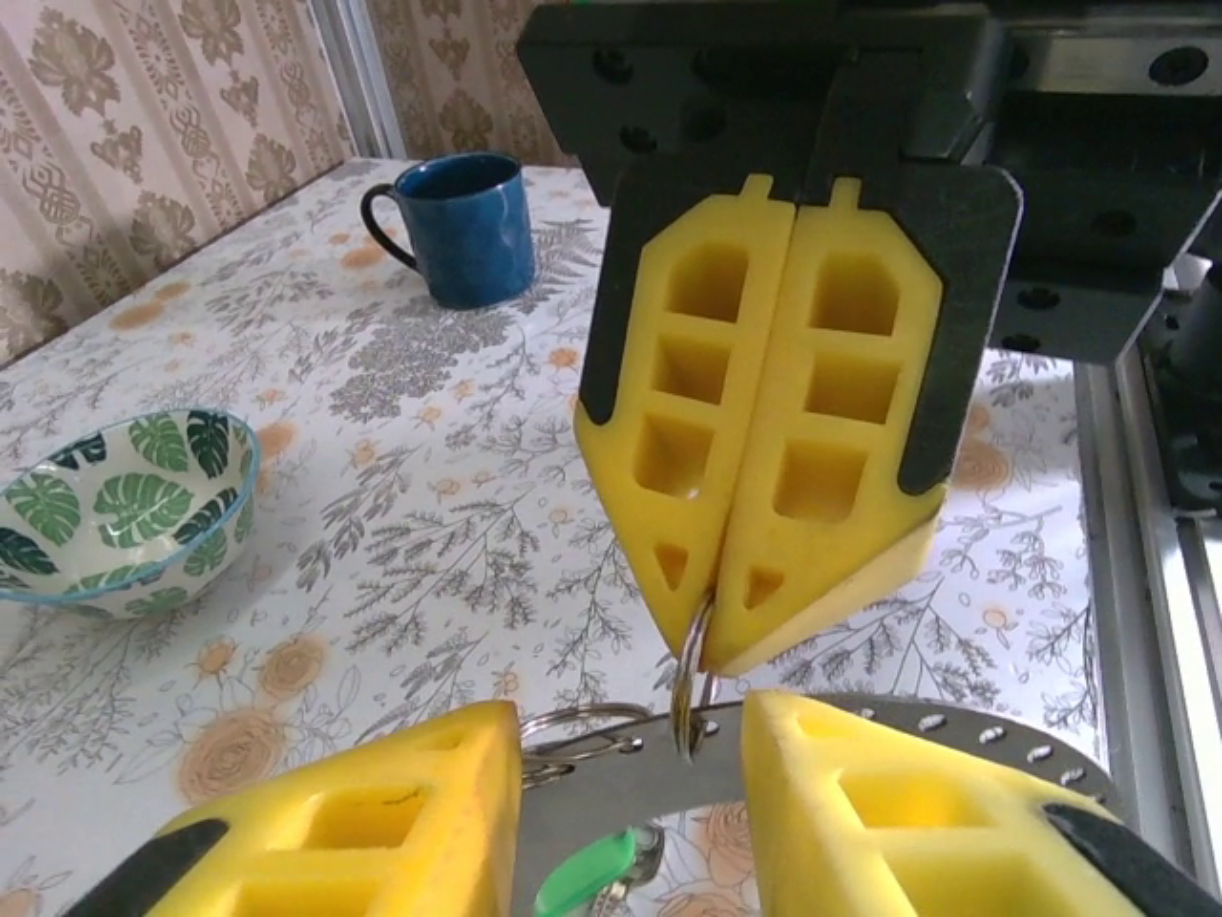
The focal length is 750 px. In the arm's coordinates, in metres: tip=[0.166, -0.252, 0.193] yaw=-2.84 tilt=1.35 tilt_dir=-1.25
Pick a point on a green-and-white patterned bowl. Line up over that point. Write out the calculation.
Green-and-white patterned bowl: at (115, 507)
Spot straight below the gripper: (641, 779)
Error right in the image ≈ -0.276 m
Error up in the image ≈ 0.227 m
Image right, in the arm's axes = (cos(yaw), sin(yaw)) = (cos(-2.84), sin(-2.84)) = (-0.955, -0.297)
Image up, in the arm's axes = (-sin(yaw), cos(yaw)) = (0.297, -0.955)
Move = error right × image right + error up × image up = -0.276 × (-0.955, -0.297) + 0.227 × (0.297, -0.955) = (0.331, -0.135) m
New position = tip + move = (0.166, -0.252) + (0.331, -0.135) = (0.497, -0.387) m
Length of the move = √(0.331² + (-0.135)²) = 0.357 m
Lined up already (within 0.02 m)? 0.357 ≥ 0.02, so no
